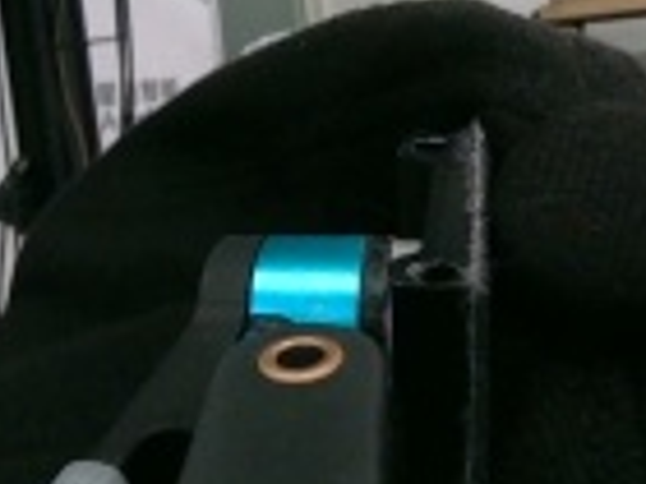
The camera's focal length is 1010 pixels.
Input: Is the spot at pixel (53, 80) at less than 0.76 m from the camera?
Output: No
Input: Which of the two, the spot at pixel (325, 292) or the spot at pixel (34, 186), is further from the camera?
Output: The spot at pixel (34, 186), I'd say.
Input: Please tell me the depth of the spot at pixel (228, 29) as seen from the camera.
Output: Approximately 3.31 m.
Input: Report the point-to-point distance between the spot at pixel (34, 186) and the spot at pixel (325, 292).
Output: It comes to 1.32 m.
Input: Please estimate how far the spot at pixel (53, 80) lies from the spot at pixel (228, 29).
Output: It comes to 2.04 m.
